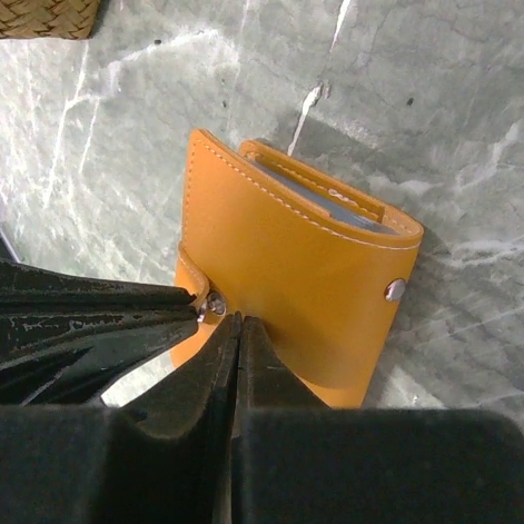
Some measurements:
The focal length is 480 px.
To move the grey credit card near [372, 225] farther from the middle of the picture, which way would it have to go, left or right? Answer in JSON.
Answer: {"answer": "right"}
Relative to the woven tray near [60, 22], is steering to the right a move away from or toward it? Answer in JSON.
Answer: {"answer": "away from"}
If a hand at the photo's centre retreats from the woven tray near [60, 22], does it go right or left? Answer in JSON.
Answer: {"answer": "right"}
